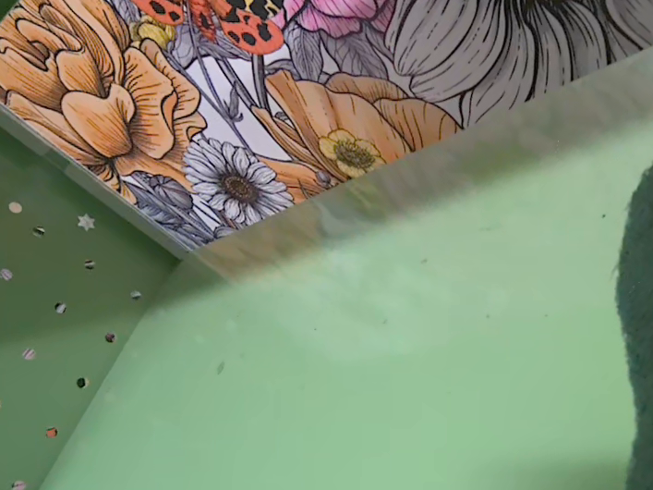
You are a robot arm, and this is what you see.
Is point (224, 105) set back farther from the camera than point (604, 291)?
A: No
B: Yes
B: Yes
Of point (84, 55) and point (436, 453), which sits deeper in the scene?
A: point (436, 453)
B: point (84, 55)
B: point (84, 55)
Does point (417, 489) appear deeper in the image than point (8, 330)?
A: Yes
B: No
B: No
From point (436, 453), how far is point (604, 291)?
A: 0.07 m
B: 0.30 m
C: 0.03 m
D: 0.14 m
A: 0.07 m
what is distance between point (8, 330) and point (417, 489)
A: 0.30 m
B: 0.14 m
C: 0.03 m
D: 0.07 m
A: 0.30 m
